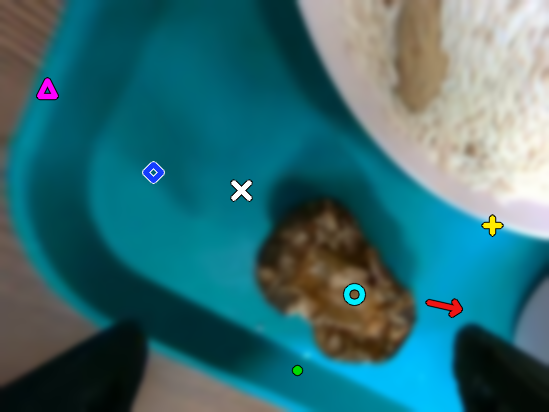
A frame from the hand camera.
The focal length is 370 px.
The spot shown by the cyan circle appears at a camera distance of 11.3 centimeters.
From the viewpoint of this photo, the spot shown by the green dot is 15.2 centimeters away.
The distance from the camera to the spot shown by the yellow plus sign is 12.3 centimeters.
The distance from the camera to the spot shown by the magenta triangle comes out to 9.6 centimeters.
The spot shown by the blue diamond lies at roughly 12.0 centimeters from the camera.
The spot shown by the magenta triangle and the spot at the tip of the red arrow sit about 15.2 centimeters from each other.
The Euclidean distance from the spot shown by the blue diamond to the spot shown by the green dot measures 9.7 centimeters.
